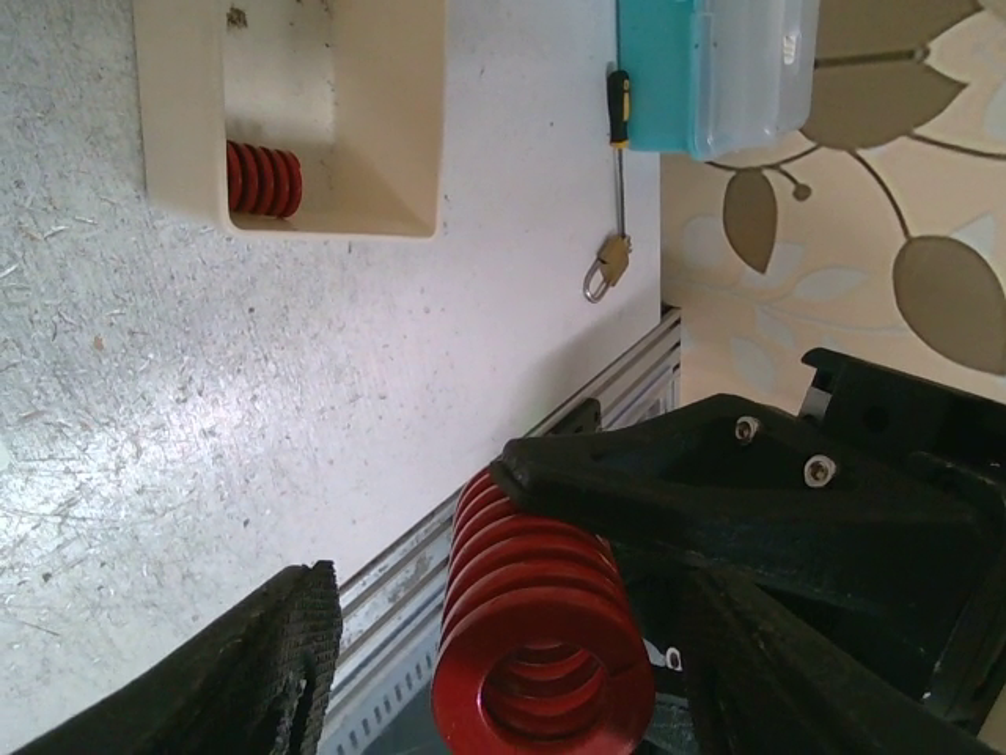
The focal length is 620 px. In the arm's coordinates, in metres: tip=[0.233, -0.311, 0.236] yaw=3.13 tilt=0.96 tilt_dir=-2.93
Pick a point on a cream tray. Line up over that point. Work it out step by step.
Cream tray: pixel (392, 118)
Where the gripper would land: (517, 600)
Offset right in the picture ≈ 0.152 m, after correcting for the viewing angle (in raw pixels, the point is left of the landing spot)
Offset up in the picture ≈ 0.106 m
Picture right, in the arm's axes = (cos(yaw), sin(yaw)) = (cos(3.13), sin(3.13)) = (-1.000, 0.012)
Picture up, in the arm's axes = (-sin(yaw), cos(yaw)) = (-0.012, -1.000)
Move = offset right × picture right + offset up × picture up = 0.152 × (-1.000, 0.012) + 0.106 × (-0.012, -1.000) = (-0.153, -0.104) m
Goal = tip + move = (0.233, -0.311) + (-0.153, -0.104) = (0.080, -0.415) m
Length of the move = √((-0.153)² + (-0.104)²) = 0.185 m
Already lined up (within 0.02 m)? 0.185 ≥ 0.02, so no
